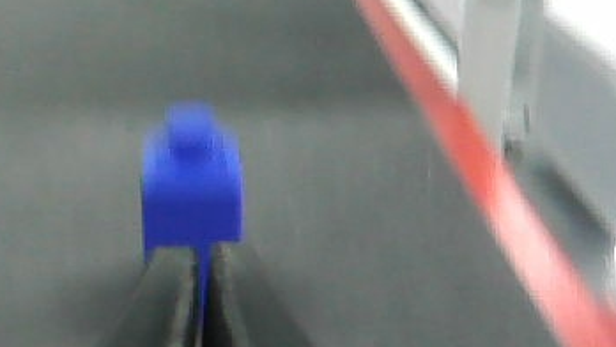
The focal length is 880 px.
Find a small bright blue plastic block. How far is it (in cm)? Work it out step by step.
Location: (193, 172)
Endpoints: (142, 199), (241, 199)
Apparent size = 241 - 142 = 99 px
Real size ≈ 4.4 cm
Distance from the camera = focal length * real size / apparent size = 880 * 4.4 / 99 = 39.1 cm
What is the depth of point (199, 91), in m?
0.679
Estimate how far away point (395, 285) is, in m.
0.437
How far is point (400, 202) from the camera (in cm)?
51.4
